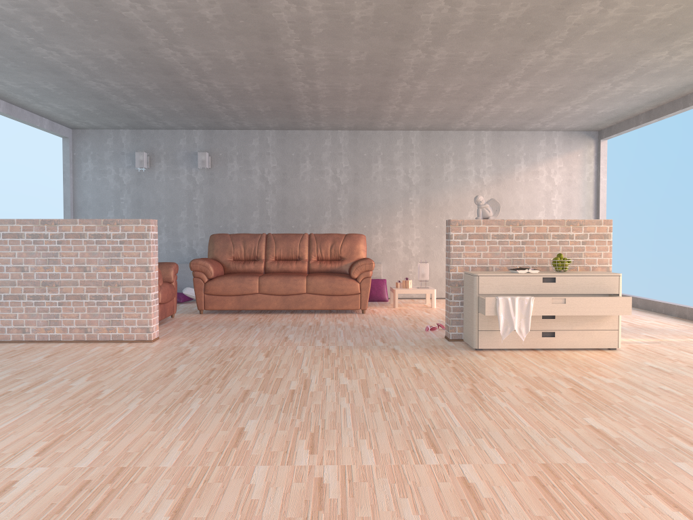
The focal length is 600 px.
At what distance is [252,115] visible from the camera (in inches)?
303

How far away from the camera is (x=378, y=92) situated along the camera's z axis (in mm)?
6485

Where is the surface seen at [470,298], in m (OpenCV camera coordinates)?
(1.01, 0.32, 4.89)

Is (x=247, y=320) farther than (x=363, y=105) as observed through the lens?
No

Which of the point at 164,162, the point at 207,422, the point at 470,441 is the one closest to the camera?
the point at 470,441

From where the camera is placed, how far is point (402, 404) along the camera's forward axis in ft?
10.6

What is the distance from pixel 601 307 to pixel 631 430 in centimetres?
192

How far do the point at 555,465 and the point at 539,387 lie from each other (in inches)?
50.3

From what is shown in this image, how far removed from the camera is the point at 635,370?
4.05 m

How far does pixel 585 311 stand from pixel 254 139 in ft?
18.6

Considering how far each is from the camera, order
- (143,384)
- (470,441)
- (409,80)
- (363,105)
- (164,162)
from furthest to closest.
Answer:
(164,162) > (363,105) > (409,80) > (143,384) > (470,441)

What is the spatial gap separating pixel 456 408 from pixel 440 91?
4226 mm

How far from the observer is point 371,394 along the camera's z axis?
135 inches

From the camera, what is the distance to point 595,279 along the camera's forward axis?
4752 millimetres

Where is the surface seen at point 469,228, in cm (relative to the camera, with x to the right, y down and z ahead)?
(106, -27, 517)

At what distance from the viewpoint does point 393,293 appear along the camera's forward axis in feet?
25.5

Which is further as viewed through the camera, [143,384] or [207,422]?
[143,384]

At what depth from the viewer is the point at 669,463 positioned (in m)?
2.37

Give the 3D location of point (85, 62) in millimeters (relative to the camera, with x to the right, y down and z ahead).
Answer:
(-2342, -1771, 5389)

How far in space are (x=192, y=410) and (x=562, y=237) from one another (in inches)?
139

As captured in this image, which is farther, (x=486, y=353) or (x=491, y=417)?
(x=486, y=353)

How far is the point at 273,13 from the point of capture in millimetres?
4224

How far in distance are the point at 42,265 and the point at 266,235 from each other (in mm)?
3202
